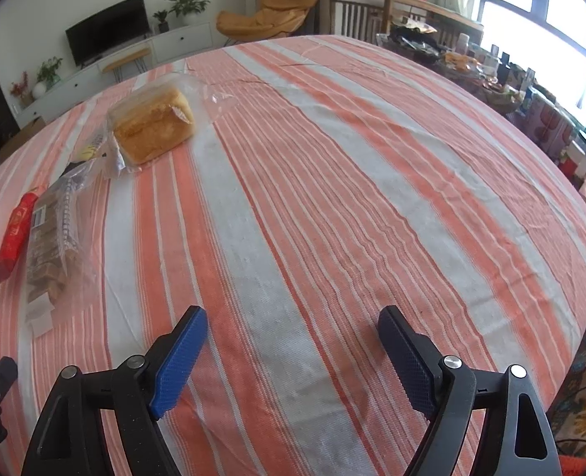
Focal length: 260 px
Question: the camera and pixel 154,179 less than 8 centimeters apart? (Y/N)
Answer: N

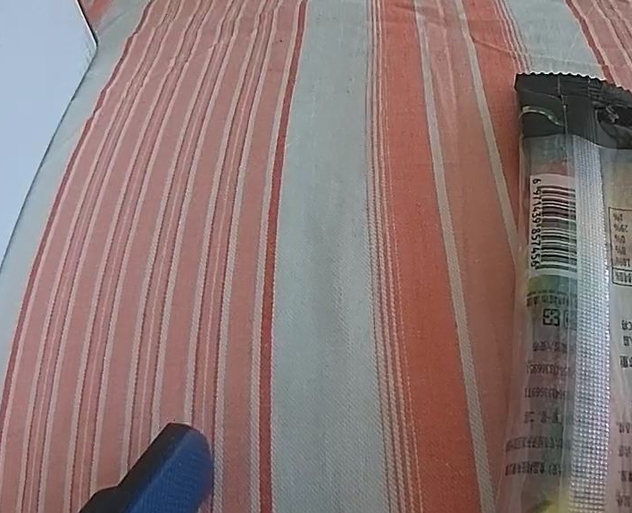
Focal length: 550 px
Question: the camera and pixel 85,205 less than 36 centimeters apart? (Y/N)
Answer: Y

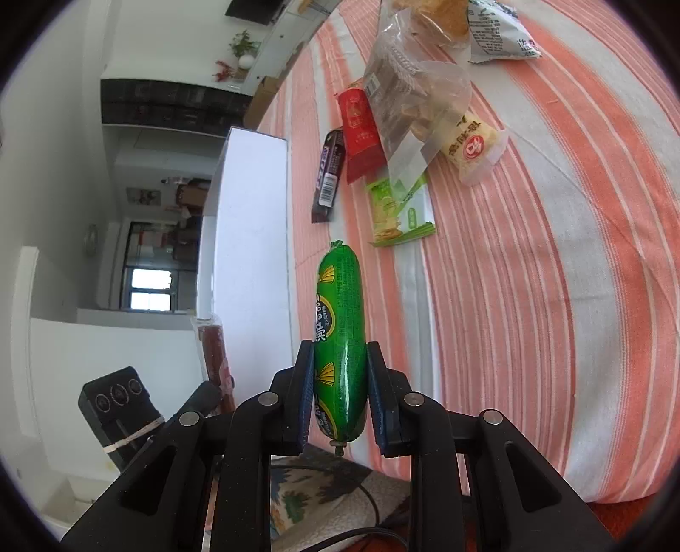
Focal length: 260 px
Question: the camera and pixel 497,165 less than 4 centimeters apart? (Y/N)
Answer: N

